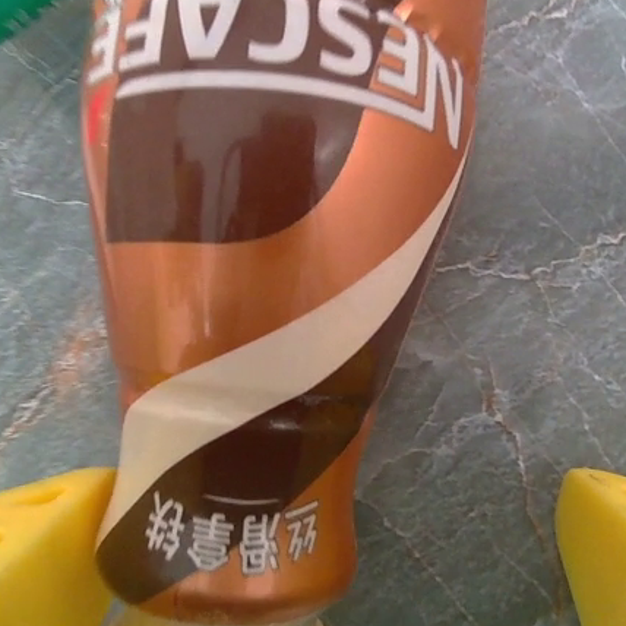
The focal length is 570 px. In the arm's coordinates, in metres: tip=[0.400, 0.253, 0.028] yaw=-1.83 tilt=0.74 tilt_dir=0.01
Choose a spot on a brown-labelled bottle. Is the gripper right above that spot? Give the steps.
Brown-labelled bottle: pixel (277, 228)
Going straight down, the gripper lands at: (343, 495)
Offset right in the image ≈ 0.003 m
Offset up in the image ≈ 0.032 m
Image right, in the arm's axes = (cos(yaw), sin(yaw)) = (cos(-1.83), sin(-1.83)) = (-0.256, -0.967)
Image up, in the arm's axes = (-sin(yaw), cos(yaw)) = (0.967, -0.256)
Move = offset right * image right + offset up * image up = 0.003 * (-0.256, -0.967) + 0.032 * (0.967, -0.256) = (0.030, -0.011) m
New position = tip + move = (0.400, 0.253) + (0.030, -0.011) = (0.430, 0.242) m
Distance to move = sqrt(0.030^2 + (-0.011)^2) = 0.032 m
Lined up (within 0.02 m)? 0.032 >= 0.02, so no
